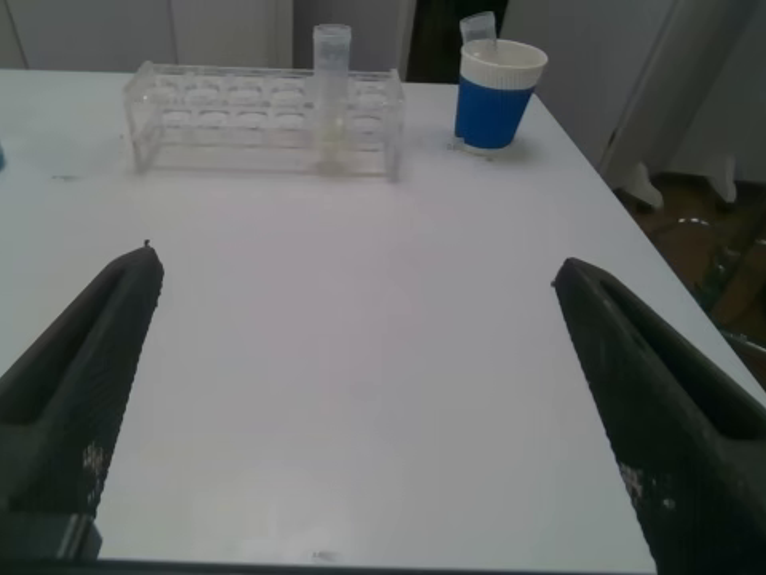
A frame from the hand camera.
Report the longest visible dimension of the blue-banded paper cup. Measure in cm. about 10.4 centimeters
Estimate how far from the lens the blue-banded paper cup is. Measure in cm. about 45.3 centimeters
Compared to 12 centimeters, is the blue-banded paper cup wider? no
